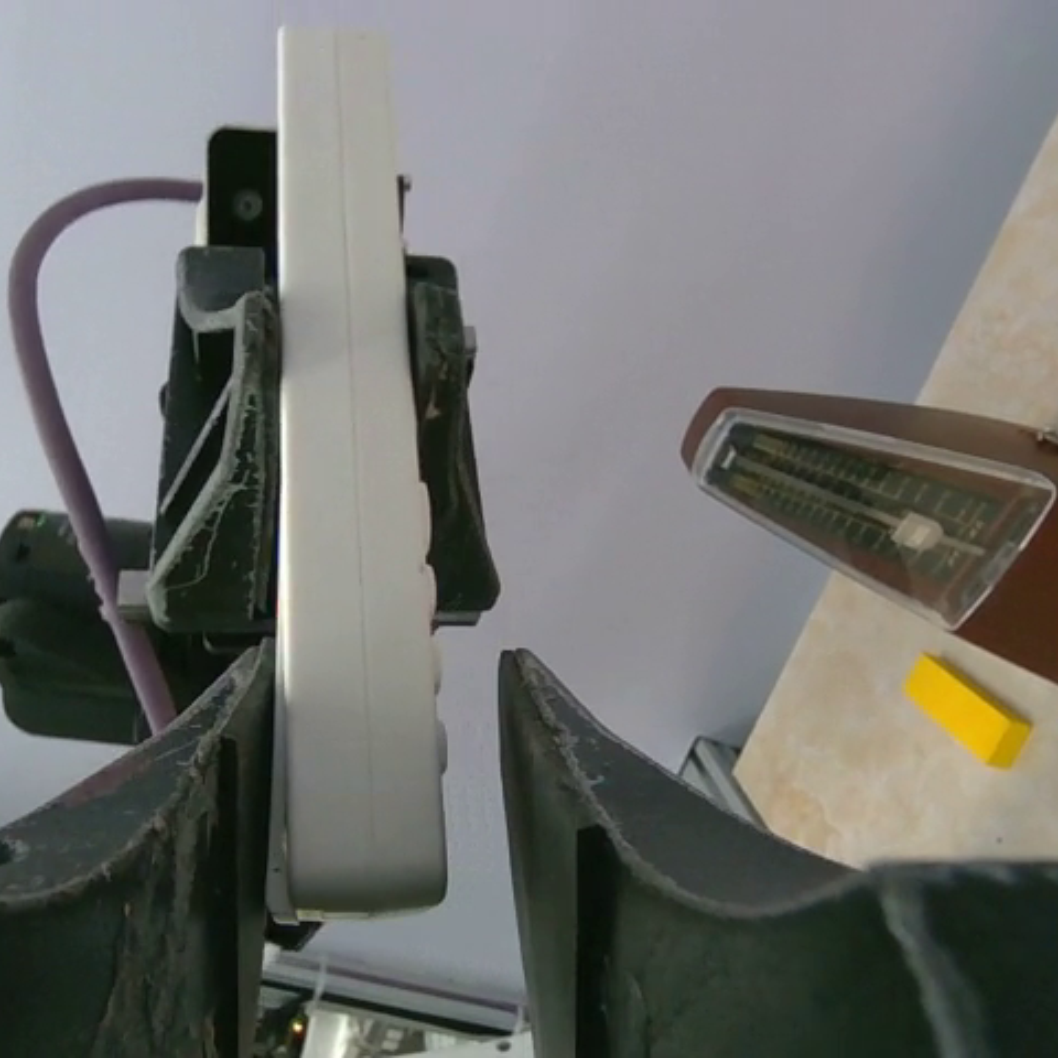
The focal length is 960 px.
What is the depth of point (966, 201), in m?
0.610
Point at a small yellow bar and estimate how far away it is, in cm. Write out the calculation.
Location: (968, 710)
Edge pixels: (910, 671), (1020, 753)
Apparent size = √((1020 − 910)² + (753 − 671)²) = 137 px
True size ≈ 7.1 cm
Distance = focal length × true size / apparent size = 960 × 7.1 / 137 = 49.8 cm
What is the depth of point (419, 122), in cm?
57.8
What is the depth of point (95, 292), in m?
0.600
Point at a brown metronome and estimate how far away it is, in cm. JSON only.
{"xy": [920, 519], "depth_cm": 40.7}
